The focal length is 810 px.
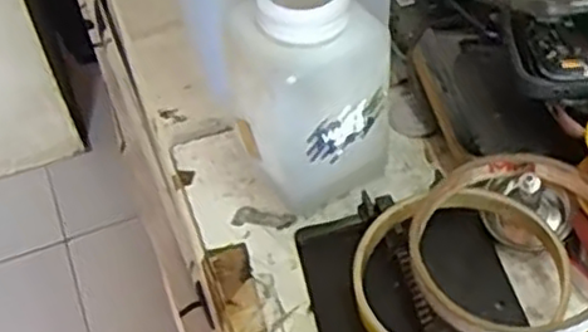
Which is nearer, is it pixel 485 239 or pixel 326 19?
pixel 326 19

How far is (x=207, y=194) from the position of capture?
0.370 metres

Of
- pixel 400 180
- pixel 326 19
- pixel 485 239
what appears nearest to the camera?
pixel 326 19

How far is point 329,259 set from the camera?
33.5cm

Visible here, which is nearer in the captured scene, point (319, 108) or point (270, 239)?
point (319, 108)

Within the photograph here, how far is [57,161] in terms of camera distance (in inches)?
65.88

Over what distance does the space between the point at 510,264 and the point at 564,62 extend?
0.087 m

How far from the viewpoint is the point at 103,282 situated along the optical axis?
1.532 m

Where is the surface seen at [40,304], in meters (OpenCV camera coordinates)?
(-0.455, 0.253, 1.529)

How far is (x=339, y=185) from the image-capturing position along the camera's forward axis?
350 mm

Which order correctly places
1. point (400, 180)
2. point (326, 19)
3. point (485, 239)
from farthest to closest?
point (400, 180) > point (485, 239) > point (326, 19)

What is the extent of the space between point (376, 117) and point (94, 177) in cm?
138.1

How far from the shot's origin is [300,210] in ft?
1.151

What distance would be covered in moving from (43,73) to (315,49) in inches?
54.41

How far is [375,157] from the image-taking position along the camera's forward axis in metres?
0.356

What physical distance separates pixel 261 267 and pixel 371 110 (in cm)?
7.9

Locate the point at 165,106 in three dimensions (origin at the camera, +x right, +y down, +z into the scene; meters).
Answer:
(-0.063, -0.029, 0.415)

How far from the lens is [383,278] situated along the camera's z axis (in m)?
0.328

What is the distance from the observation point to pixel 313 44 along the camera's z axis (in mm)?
300

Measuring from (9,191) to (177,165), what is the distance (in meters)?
1.372

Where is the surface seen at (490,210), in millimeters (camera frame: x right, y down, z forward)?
(83, 19, 335)

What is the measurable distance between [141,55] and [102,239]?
1.165 metres
